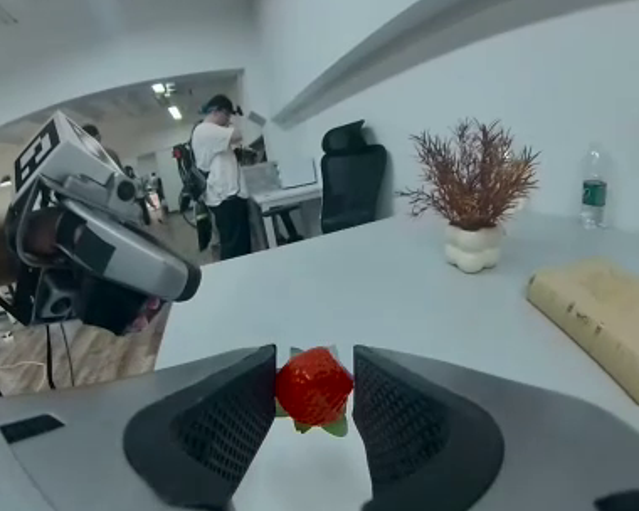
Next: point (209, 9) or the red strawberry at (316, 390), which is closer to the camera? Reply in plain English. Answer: Of the two, point (209, 9) and the red strawberry at (316, 390), the one nearest the camera is the red strawberry at (316, 390).
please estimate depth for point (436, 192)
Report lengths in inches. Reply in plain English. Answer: The range from the camera to point (436, 192) is 17.1 in.
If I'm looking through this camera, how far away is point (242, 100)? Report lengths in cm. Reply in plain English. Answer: Point (242, 100) is at a depth of 254.4 cm.
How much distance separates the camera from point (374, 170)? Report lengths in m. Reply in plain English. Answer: The distance from the camera to point (374, 170) is 1.222 m.
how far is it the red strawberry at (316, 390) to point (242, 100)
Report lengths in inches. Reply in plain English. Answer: The distance from the red strawberry at (316, 390) to point (242, 100) is 125.3 in.
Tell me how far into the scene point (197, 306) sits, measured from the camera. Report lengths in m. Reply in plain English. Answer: The distance between the lens and point (197, 306) is 0.448 m.
